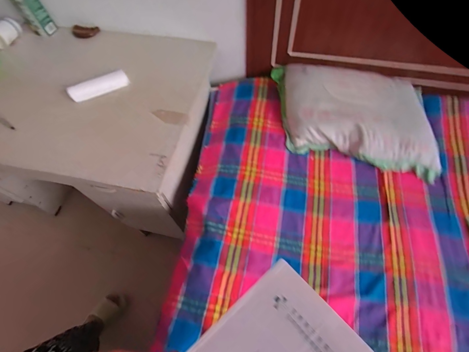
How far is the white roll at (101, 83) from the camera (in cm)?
72.0
